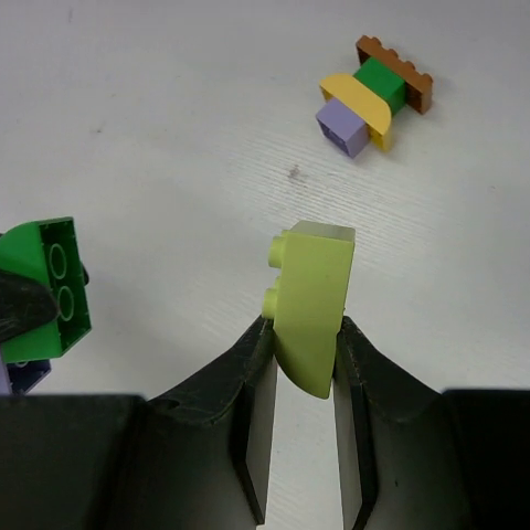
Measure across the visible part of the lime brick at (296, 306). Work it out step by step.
Physical span: about 2.3 cm
Opposite edges: (263, 301), (342, 314)
Span in the image = sqrt((342 - 263)^2 + (314 - 301)^2) = 80 px
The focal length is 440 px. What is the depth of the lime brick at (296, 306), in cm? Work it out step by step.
Depth = focal length * physical span / span in the image = 440 * 2.3 / 80 = 12.6 cm
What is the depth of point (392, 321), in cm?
29.8
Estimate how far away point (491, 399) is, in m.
0.034
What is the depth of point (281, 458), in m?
0.300
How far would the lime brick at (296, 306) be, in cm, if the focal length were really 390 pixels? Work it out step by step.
Depth = focal length * physical span / span in the image = 390 * 2.3 / 80 = 11.2 cm
